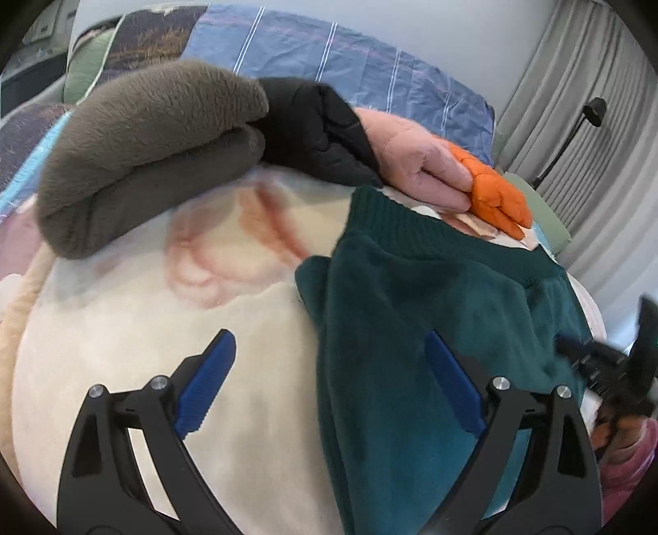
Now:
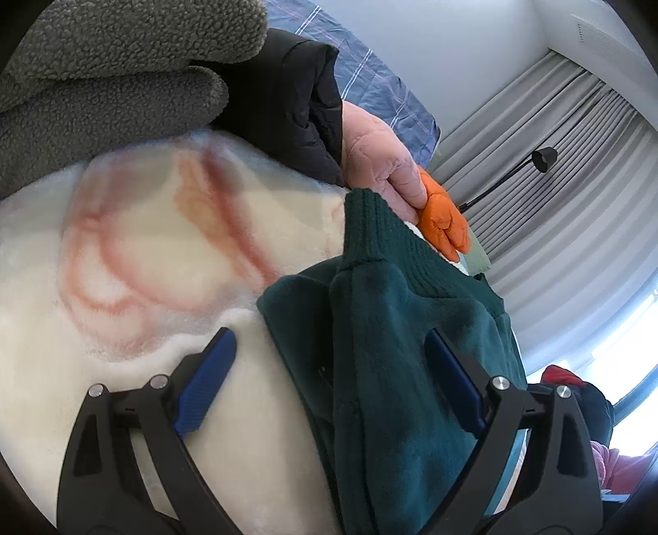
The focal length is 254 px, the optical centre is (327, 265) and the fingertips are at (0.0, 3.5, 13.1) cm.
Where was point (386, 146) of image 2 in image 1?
[408, 143]
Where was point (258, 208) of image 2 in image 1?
[301, 217]
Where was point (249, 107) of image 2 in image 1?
[283, 145]
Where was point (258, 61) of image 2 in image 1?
[278, 110]
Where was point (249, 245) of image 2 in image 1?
[293, 243]
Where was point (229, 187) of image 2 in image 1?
[278, 207]
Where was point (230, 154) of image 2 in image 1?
[278, 183]
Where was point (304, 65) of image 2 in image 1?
[306, 105]
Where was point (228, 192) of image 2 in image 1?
[276, 210]
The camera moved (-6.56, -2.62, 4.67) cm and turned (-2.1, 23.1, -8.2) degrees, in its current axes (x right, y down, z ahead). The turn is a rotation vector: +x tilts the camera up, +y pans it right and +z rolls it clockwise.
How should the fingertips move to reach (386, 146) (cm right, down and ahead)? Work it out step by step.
Match in image 1: (408, 143)
Lens distortion: too large to triangulate
Depth by eye ~ 29.4 cm
Right of the camera ~ 7.6 cm
Down from the camera ~ -15.2 cm
Offset = (right, down, depth) - fingertips = (7.6, -15.2, 29.4) - (0.0, 3.5, 13.1) = (7.6, -18.7, 16.3) cm
If I closed now, would that point be between the fingertips? no
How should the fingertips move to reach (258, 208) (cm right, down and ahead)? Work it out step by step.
Match in image 1: (301, 217)
Lens distortion: small
With the camera's turn undone = (301, 217) rotated by (2.1, -23.1, 8.2) degrees = (196, 188)
Shift in x = 196 - 258 = -62 px
Pixels from centre = 196 - 327 = -131 px
Depth = (focal length * move right - pixels from centre * move ahead) / shift = (254 * (-6.56) - (-131) * 4.67) / (-62) = (-1666.24 - (-611.77)) / (-62) = -1054.47 / (-62) = 17.0 cm
Right of the camera ~ -4.8 cm
Down from the camera ~ -4.0 cm
Offset = (right, down, depth) - fingertips = (-4.8, -4.0, 17.0) - (0.0, 3.5, 13.1) = (-4.8, -7.5, 3.9) cm
If I closed now, would that point be between the fingertips? no
